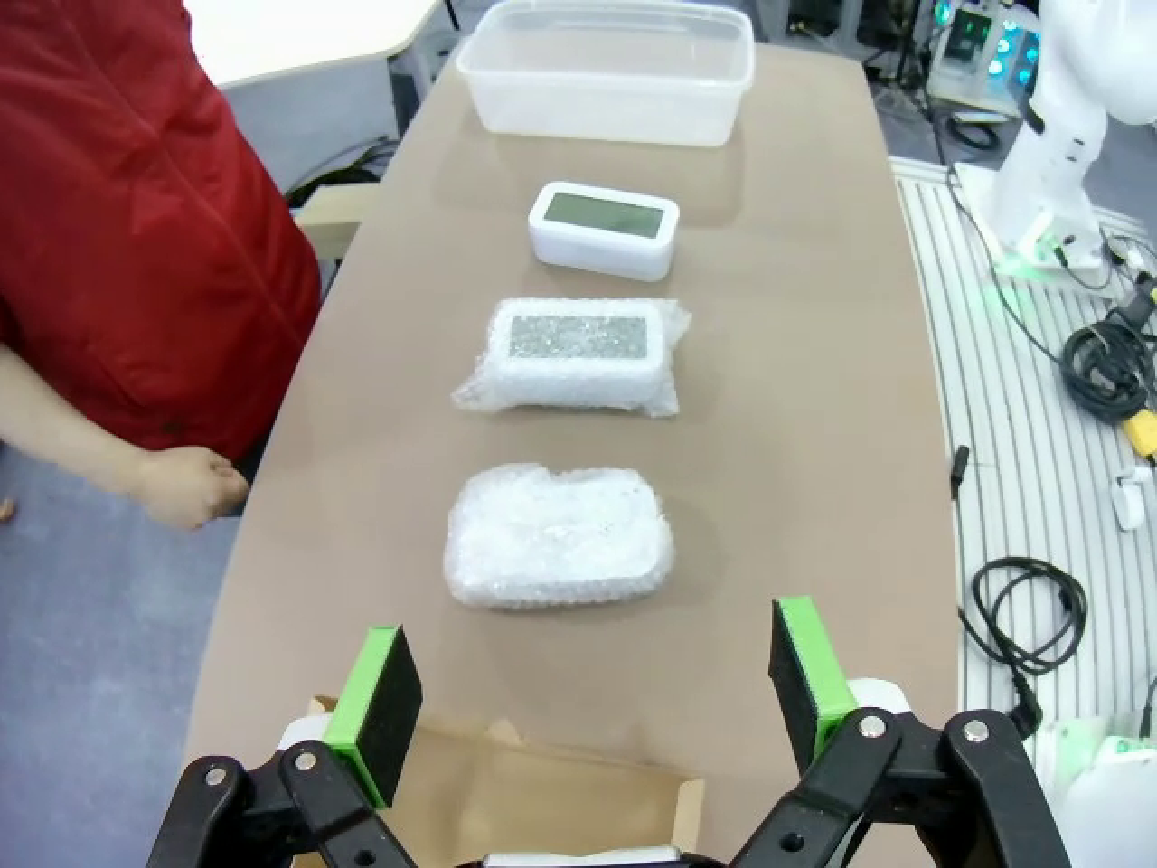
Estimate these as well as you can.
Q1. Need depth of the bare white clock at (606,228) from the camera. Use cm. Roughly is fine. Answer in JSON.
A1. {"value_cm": 58}

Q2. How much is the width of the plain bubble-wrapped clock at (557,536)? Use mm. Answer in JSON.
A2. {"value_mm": 90}

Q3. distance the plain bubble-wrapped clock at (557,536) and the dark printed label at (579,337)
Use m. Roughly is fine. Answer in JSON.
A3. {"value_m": 0.17}

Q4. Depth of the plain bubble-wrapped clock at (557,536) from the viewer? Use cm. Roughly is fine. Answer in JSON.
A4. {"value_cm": 43}

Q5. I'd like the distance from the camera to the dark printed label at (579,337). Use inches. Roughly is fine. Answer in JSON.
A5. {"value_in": 20}

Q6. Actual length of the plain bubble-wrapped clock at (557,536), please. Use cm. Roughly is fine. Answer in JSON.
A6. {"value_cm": 15}

